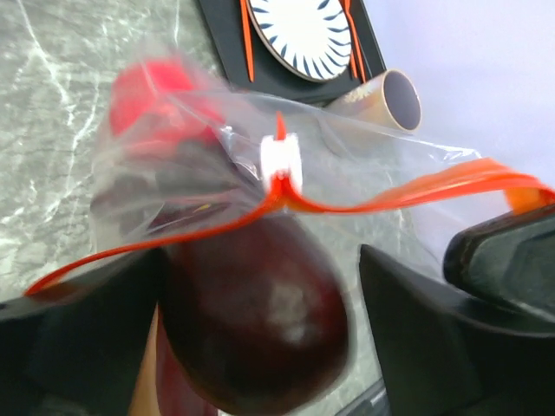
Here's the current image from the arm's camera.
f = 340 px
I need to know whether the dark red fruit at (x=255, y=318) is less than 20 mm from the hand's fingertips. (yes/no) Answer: no
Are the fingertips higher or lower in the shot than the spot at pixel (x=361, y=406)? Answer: higher
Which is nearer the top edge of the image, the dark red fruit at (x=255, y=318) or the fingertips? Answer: the fingertips
